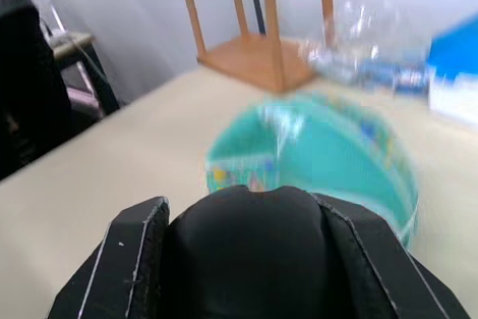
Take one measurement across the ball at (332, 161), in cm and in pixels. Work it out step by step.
Real span ≈ 15.9 cm
Endpoints: (224, 130), (416, 185)
Apparent span = √((416 - 224)² + (185 - 130)²) = 200 px
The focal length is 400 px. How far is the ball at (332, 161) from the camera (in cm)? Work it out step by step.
Depth = focal length · real span / apparent span = 400 · 15.9 / 200 = 31.8 cm
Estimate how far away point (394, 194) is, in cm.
27.9
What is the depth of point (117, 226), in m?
0.077
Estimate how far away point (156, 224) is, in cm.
8.1
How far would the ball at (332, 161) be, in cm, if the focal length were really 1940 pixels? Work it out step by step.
Depth = focal length · real span / apparent span = 1940 · 15.9 / 200 = 154.2 cm
